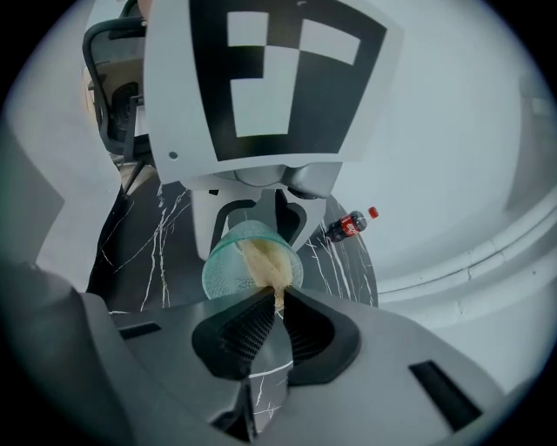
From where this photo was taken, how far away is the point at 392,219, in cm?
57.9 cm
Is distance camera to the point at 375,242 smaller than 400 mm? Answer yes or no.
no
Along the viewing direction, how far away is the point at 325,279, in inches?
12.5 in
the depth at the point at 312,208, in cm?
12.7 cm
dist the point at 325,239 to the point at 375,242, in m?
0.543 m
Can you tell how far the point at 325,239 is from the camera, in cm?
38.6 cm
